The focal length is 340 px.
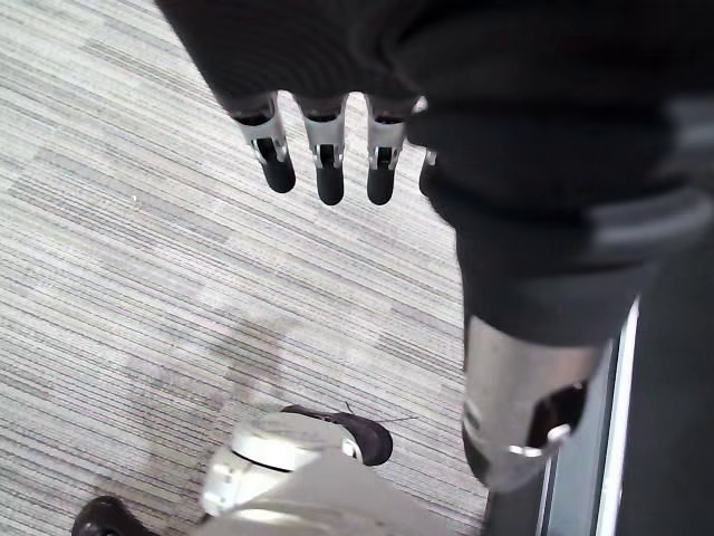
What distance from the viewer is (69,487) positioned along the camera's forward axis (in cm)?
44.8

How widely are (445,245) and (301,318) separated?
1.025 ft

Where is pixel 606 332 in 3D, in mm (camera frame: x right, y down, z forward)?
(51, 11, 74)

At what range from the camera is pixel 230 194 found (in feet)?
1.995

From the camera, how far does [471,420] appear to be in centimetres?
10.1

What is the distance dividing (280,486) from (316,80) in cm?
25.5

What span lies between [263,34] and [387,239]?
58.2cm

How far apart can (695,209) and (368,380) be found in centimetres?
53.9

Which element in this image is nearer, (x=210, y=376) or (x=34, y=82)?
(x=210, y=376)

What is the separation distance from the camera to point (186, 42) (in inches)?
2.99

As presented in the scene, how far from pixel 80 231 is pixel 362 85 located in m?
0.646

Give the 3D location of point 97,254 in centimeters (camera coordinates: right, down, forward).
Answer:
(-42.8, -4.0, 53.5)

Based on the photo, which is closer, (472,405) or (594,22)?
(594,22)

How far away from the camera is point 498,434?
0.097m

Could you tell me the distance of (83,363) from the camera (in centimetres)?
49.1

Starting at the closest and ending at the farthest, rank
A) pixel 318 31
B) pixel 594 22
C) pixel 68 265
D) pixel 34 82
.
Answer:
pixel 594 22, pixel 318 31, pixel 68 265, pixel 34 82

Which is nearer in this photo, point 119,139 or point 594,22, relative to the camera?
point 594,22

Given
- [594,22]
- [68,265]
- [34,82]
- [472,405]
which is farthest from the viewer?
[34,82]

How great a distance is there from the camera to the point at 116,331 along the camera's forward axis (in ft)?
1.677

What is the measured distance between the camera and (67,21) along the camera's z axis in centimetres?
63.1

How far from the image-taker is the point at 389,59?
0.063 meters

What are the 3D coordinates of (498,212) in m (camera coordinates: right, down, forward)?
(0.023, -0.012, 0.062)

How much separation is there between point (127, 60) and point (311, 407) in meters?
0.718
